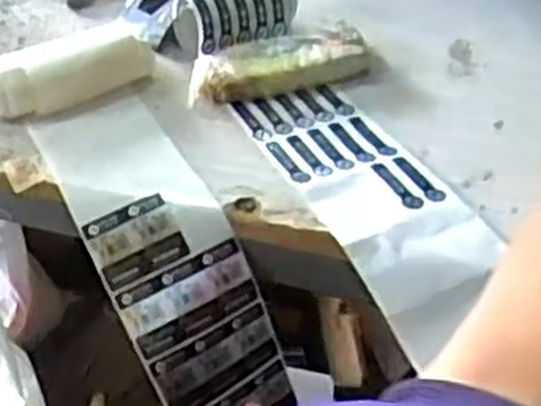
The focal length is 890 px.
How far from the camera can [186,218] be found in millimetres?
646

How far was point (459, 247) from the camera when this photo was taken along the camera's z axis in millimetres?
635

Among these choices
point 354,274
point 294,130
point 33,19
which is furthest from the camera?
point 33,19

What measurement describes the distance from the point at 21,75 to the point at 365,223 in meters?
0.29

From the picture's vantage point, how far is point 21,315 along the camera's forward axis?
0.95 meters

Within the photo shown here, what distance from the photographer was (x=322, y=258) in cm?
64.4

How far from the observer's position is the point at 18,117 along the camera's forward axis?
69.6 cm

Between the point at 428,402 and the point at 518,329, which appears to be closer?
the point at 428,402

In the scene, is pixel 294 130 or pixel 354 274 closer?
pixel 354 274

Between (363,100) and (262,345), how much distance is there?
0.22m

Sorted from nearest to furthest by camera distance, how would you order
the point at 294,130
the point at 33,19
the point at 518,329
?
1. the point at 518,329
2. the point at 294,130
3. the point at 33,19

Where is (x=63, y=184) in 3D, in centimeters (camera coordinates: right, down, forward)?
(-15.3, -1.4, 64.2)

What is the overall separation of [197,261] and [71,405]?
693 millimetres

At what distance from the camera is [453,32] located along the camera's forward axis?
83.8 centimetres

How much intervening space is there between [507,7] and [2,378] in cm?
56.5

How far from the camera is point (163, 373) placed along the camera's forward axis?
647mm

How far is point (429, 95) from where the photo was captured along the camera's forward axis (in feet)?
2.54

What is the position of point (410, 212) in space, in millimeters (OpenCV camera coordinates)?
(93, 6, 655)

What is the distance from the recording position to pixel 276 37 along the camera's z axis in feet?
2.52

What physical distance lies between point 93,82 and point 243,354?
25.0cm

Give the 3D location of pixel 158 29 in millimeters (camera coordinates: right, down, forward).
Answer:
(-101, -156, 789)

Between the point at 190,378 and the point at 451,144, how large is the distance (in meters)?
0.27

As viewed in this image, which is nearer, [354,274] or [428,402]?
[428,402]
